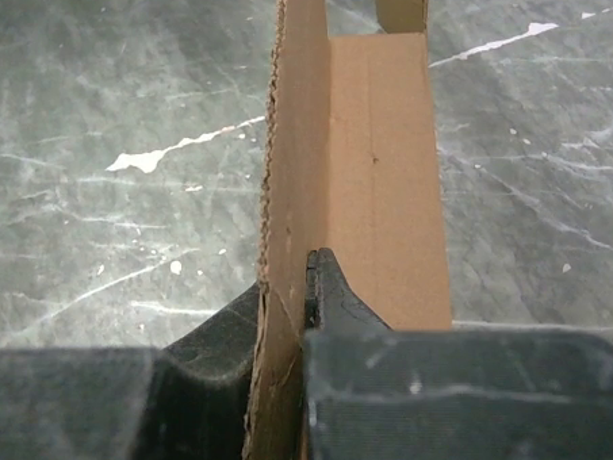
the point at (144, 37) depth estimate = 0.400 metres
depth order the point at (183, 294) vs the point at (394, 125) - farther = the point at (183, 294)
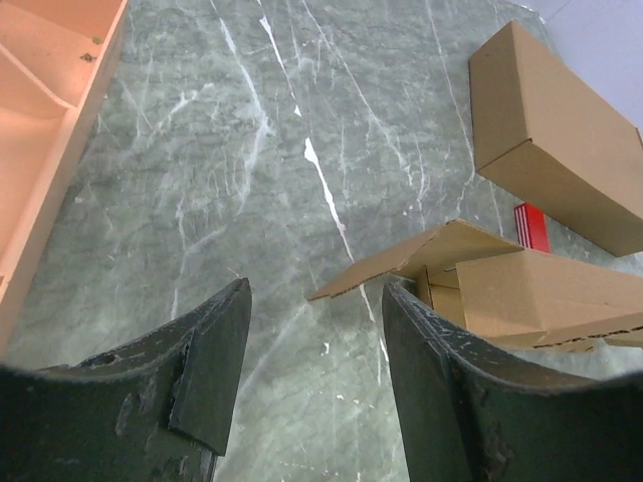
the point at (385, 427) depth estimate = 0.241 metres
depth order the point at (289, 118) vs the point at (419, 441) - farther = the point at (289, 118)
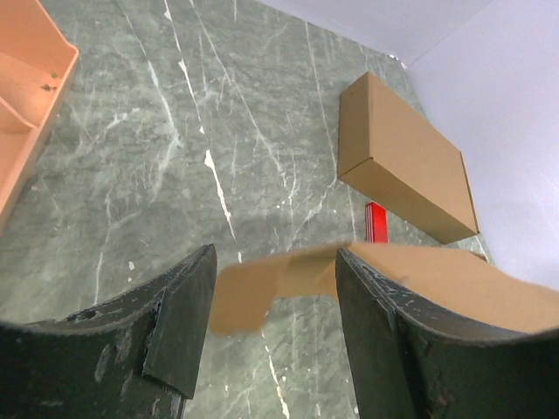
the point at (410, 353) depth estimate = 0.070 metres
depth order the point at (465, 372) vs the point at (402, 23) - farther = the point at (402, 23)
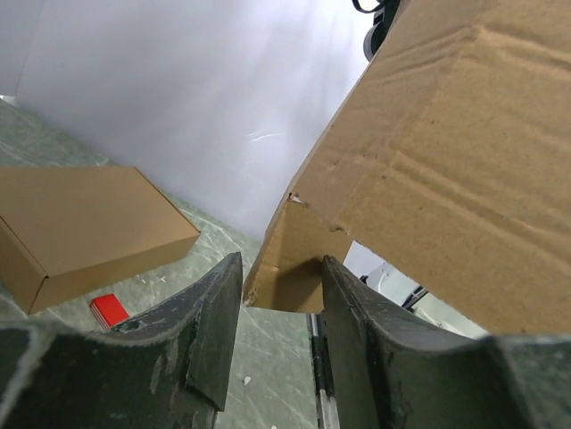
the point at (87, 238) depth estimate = 0.430 metres
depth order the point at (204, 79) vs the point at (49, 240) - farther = the point at (204, 79)
